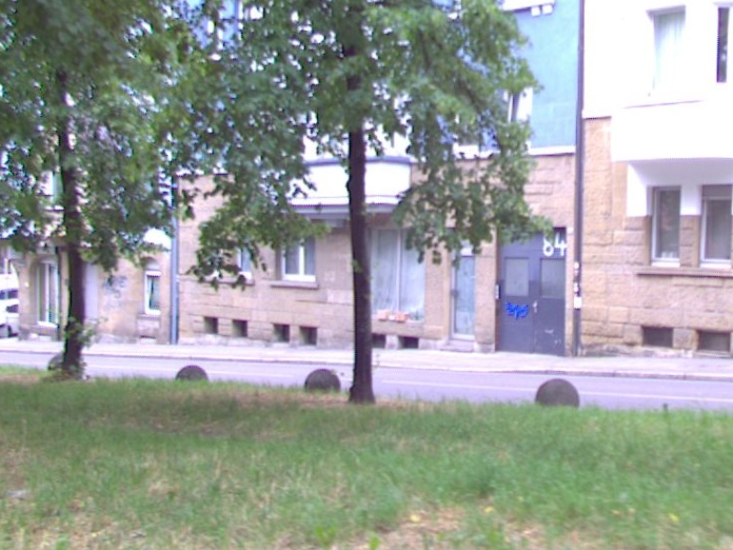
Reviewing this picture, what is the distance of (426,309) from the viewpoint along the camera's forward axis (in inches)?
1006

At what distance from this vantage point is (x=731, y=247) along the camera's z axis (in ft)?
65.6

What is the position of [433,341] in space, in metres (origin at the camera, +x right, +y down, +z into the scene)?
(1.66, 1.58, 25.43)

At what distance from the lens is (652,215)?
20.9 meters

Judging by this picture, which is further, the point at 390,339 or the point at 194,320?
the point at 194,320

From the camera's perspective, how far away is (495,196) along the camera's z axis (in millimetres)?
10256

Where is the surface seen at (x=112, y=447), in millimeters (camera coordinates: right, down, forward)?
(-1942, 1302, 8512)

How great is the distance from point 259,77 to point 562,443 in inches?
182

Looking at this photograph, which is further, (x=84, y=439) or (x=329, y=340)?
(x=329, y=340)

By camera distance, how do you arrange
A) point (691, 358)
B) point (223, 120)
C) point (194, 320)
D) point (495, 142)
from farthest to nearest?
point (194, 320) → point (691, 358) → point (223, 120) → point (495, 142)

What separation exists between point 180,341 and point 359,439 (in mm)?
26646

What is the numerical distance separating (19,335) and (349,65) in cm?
3536

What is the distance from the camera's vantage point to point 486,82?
10.7m

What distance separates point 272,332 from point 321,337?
232 centimetres

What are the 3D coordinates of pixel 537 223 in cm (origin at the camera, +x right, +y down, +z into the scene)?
(167, -48, 1007)

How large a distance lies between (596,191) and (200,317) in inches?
604

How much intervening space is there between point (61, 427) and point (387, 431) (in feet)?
10.2

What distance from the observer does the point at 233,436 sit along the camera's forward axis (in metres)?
9.01

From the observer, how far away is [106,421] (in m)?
10.6

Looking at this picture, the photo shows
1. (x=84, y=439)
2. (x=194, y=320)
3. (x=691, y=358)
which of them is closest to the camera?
(x=84, y=439)

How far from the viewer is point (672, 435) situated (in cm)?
717

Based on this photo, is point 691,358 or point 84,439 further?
point 691,358

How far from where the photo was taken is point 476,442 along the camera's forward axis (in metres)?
7.94
